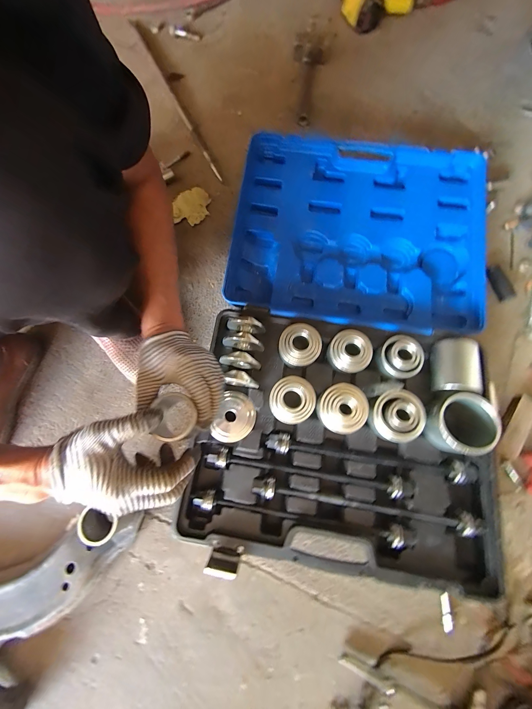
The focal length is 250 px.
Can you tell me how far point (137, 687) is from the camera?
1.263 feet

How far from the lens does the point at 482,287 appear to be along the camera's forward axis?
0.481 m

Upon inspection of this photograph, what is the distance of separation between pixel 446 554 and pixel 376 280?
47.6 cm

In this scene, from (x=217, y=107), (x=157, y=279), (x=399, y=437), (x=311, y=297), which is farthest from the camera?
(x=217, y=107)

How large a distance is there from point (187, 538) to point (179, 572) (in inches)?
3.54

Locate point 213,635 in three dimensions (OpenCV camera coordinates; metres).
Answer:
(-0.085, 0.452, 0.401)

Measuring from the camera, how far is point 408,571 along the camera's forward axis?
368 millimetres

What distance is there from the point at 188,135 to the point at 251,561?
3.100 feet

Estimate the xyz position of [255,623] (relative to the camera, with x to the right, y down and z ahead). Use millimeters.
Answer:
(-18, 435, 404)

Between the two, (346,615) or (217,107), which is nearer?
(346,615)

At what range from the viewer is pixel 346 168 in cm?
54.7

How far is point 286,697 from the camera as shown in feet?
1.260

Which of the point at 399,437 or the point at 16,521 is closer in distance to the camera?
the point at 399,437

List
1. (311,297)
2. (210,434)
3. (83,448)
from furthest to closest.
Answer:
(311,297) → (210,434) → (83,448)

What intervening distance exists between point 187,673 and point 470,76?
1.419m

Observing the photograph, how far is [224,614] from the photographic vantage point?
408 millimetres

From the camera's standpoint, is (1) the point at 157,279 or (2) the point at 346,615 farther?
(2) the point at 346,615

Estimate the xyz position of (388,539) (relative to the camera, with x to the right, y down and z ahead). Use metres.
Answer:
(0.188, 0.285, 0.384)

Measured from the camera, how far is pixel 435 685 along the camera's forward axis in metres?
0.377

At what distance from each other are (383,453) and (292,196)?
0.558 meters

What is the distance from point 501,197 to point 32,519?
117.9 cm

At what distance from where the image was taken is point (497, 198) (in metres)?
0.577

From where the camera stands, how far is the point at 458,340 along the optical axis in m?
0.428
